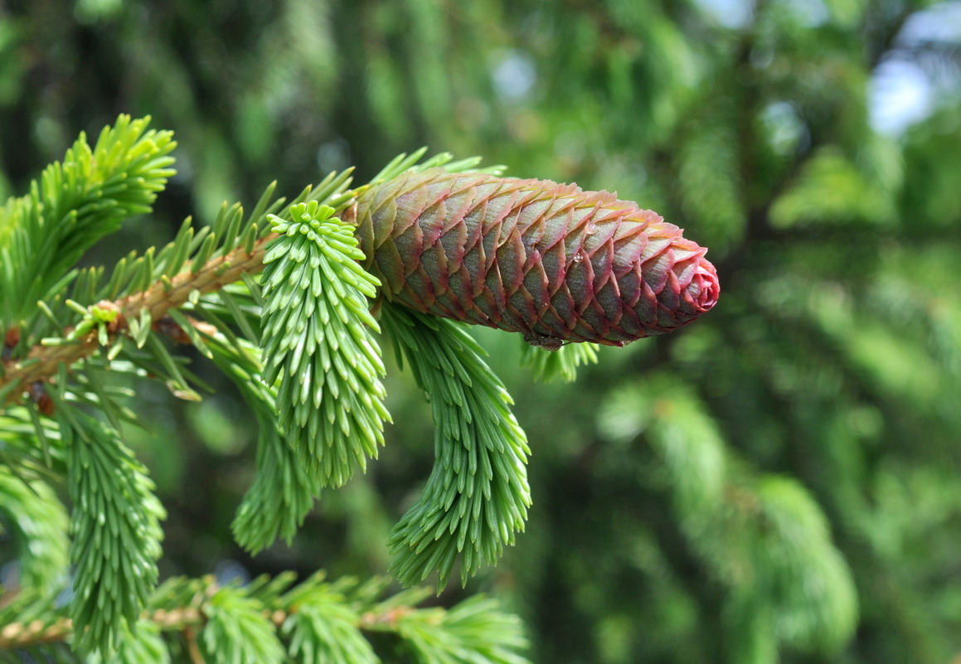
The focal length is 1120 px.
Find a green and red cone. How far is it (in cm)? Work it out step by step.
Position in the image: (531, 259)
Edges: (344, 218), (719, 290)
Apparent span = √((719 − 344)² + (290 − 218)²) = 382 px
Actual span ≈ 8.3 cm
Depth = focal length × actual span / apparent span = 1120 × 8.3 / 382 = 24.3 cm
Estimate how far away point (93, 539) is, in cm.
28.1
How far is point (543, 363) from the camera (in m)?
0.297
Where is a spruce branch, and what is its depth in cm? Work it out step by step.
Position in the image: (323, 343)
Edges: (306, 205), (340, 483)
Apparent span = √((340 − 306)² + (483 − 205)²) = 280 px
Actual span ≈ 6.0 cm
Depth = focal length × actual span / apparent span = 1120 × 6.0 / 280 = 24.0 cm
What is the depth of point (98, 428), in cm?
29.1
